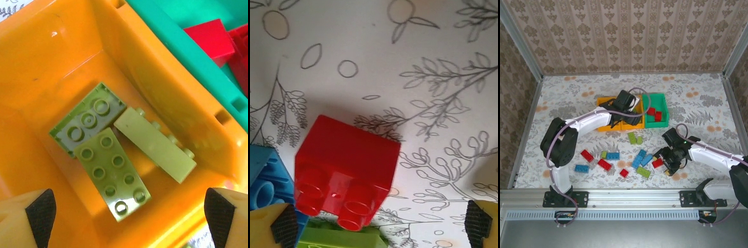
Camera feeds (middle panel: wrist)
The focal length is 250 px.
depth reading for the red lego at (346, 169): 3.0 in
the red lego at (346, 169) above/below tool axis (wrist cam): 1.0 in up
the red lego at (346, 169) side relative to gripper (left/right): left
